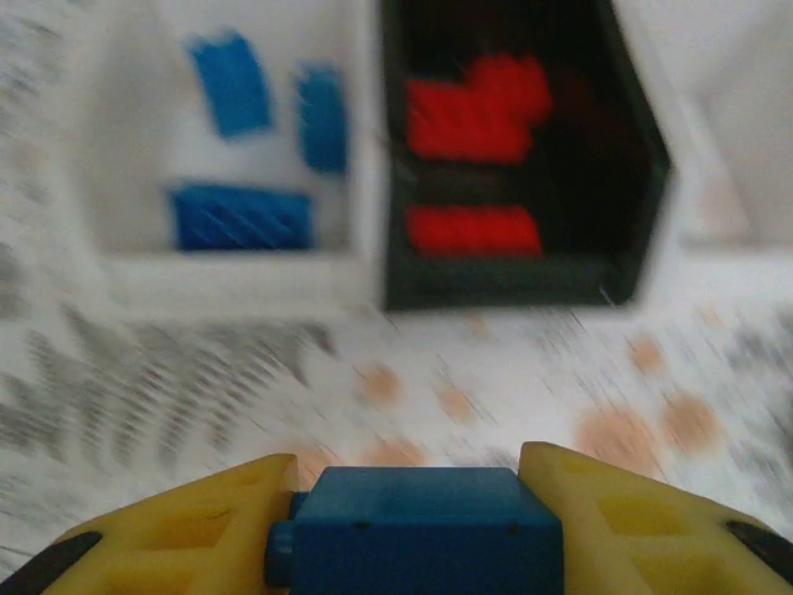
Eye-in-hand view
Query: If you swept your gaze across the photo from one side edge to the other, which edge, right or left, should you start from to reach the black bin at (590, 182) as early as possible?
Result: right
Query: In a Cartesian frame with y pointing up over the image, would subtracting the y of the blue lego at (373, 532) from the y of the glossy blue brick at (232, 74) give a negative or positive number?
Result: positive
Query: Would the left-right distance between the blue lego at (373, 532) and the glossy blue brick at (232, 74) start shrinking if the blue lego at (373, 532) rolled toward the right of the picture?
Result: no
Query: If the glossy blue brick at (232, 74) were pushed sideways toward the image's middle, would it go right or left?
Result: right
